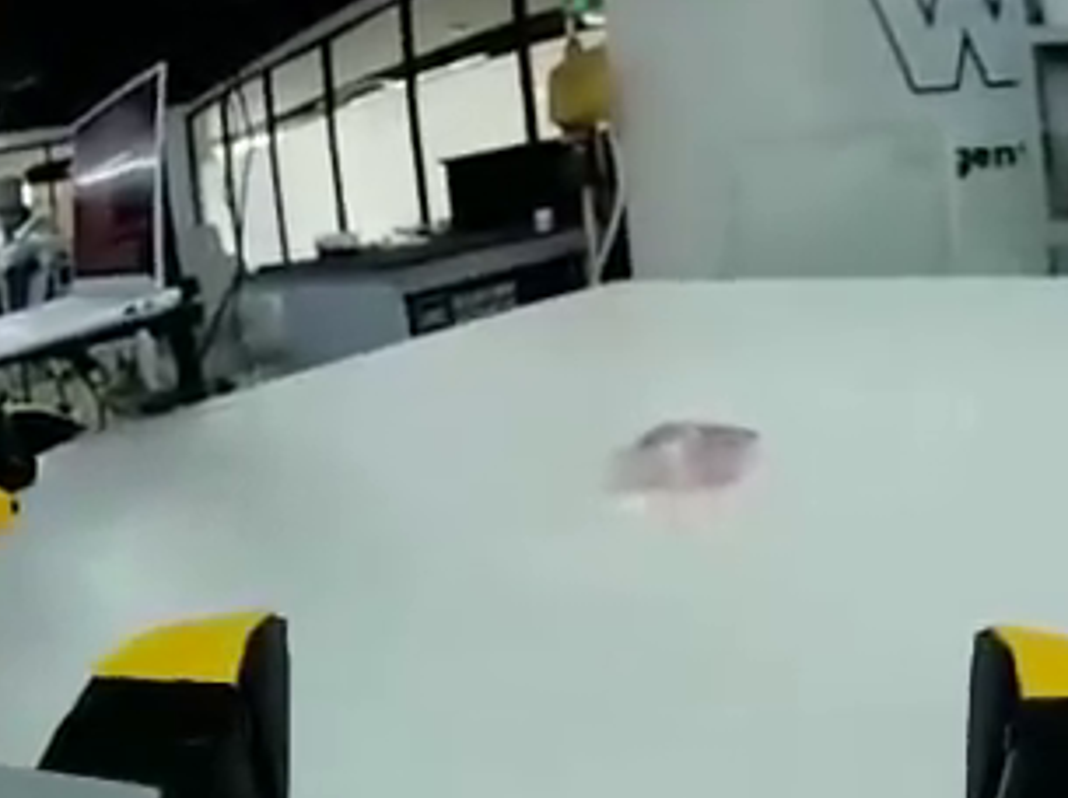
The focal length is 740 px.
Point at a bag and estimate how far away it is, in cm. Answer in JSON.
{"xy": [691, 456], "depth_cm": 43.7}
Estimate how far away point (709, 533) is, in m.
0.376
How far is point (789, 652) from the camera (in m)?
0.262
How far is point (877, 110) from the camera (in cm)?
263.1
